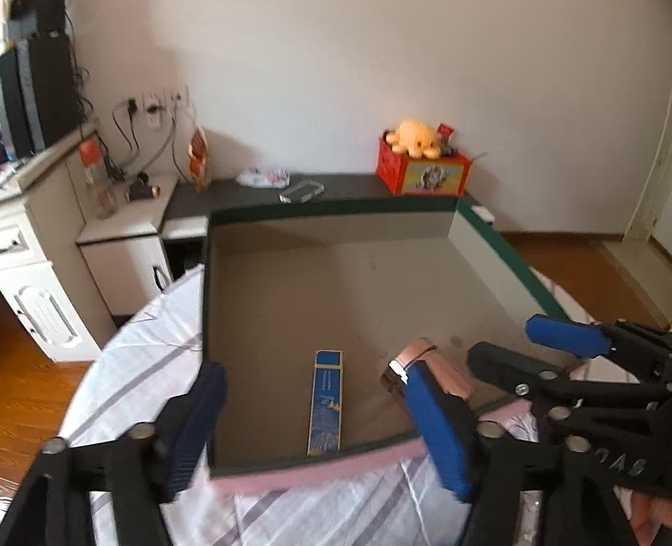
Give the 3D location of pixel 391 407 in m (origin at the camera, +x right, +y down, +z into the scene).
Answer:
(0.039, 0.092, 0.208)

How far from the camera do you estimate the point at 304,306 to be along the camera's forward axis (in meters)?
0.274

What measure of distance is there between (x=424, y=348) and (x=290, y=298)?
0.128m

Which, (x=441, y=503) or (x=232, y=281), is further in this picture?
(x=232, y=281)

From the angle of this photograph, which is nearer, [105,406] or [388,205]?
[105,406]

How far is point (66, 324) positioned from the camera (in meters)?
0.763

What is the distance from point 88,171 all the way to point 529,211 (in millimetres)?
2149

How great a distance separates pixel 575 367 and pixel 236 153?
3.939ft

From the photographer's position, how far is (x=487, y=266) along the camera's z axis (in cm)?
32.0

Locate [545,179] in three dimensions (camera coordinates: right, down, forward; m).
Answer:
(1.240, -0.551, 1.558)

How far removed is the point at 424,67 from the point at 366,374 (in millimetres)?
1254

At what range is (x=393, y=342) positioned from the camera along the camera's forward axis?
25.3cm

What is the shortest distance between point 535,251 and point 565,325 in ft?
6.601

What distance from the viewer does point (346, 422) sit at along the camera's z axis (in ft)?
0.645

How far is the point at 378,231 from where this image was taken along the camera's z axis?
1.147 feet

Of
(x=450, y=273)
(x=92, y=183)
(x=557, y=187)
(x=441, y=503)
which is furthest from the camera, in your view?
(x=557, y=187)

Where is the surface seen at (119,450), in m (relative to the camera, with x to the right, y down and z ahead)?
(-0.052, 0.044, 0.057)

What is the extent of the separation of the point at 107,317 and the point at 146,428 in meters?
1.182

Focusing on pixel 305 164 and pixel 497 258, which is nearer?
pixel 497 258

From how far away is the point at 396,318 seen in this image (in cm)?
27.4

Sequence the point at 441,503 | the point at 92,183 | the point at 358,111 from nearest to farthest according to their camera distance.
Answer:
the point at 441,503, the point at 92,183, the point at 358,111

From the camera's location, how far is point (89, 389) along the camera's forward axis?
7.29 inches

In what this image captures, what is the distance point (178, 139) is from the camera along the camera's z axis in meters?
1.008
